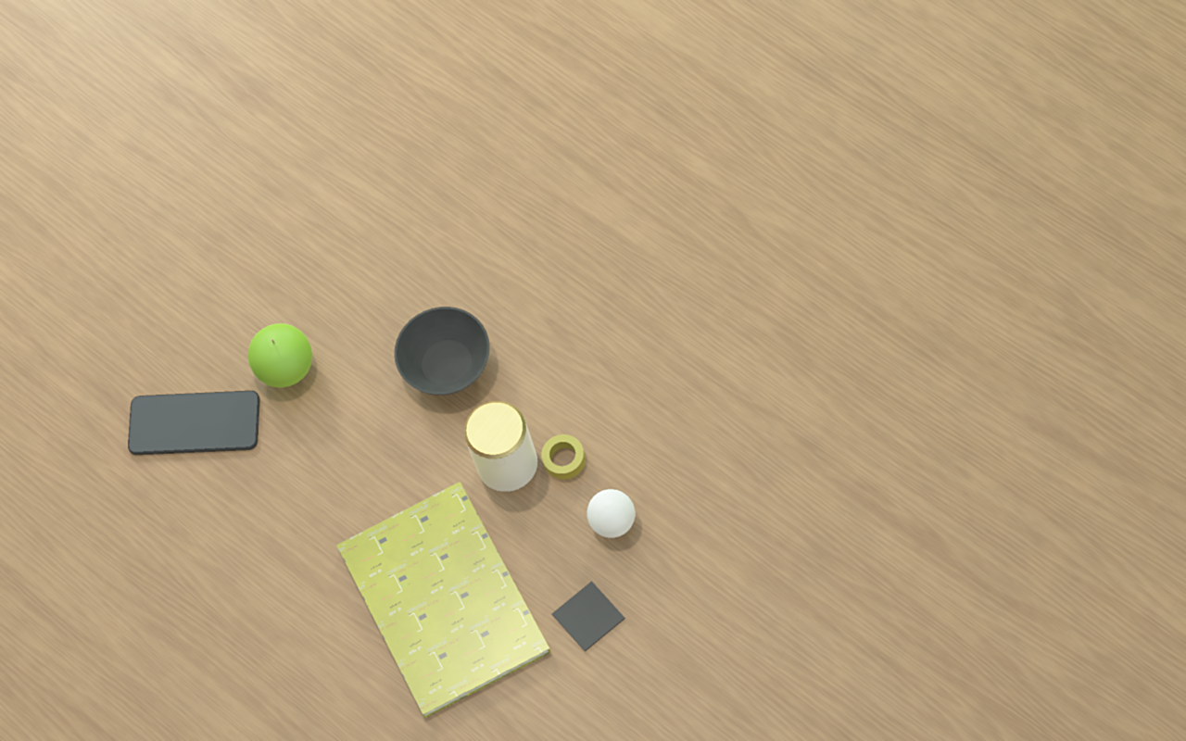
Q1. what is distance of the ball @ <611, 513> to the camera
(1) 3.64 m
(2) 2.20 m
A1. 1

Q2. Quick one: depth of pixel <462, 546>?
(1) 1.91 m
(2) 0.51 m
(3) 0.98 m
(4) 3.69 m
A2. 4

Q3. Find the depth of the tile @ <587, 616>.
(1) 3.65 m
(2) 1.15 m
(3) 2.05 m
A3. 1

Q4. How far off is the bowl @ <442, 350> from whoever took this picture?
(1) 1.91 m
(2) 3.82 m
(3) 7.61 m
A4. 2

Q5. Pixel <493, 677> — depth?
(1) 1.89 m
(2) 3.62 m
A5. 2

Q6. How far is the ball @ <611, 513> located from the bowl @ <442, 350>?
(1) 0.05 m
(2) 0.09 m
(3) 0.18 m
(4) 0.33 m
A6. 4

